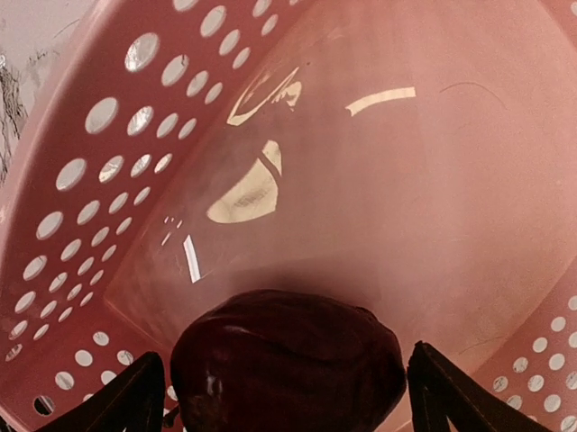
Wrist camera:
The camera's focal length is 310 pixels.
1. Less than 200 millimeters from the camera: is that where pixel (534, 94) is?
Yes.
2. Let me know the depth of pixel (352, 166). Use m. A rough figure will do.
0.12 meters.
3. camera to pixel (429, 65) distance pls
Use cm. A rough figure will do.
11 centimeters.
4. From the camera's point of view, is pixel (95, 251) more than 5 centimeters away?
Yes.
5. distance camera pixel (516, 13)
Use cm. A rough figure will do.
10 centimeters.
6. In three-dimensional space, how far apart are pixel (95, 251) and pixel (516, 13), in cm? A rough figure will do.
21 centimeters.
